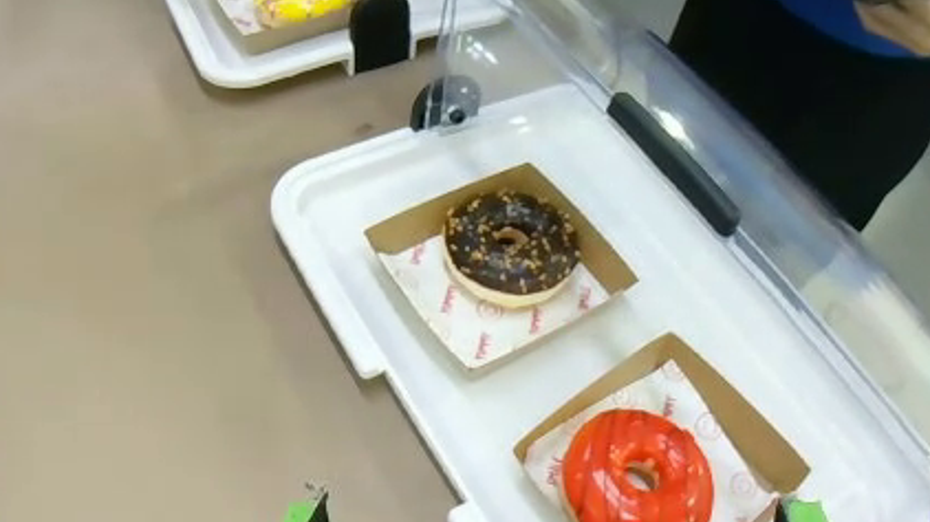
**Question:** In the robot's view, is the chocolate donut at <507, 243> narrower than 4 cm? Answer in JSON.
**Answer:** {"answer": false}

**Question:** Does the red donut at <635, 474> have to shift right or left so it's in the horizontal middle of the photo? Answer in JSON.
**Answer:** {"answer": "left"}

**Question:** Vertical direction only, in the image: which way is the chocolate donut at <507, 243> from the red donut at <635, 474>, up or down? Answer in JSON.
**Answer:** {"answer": "up"}

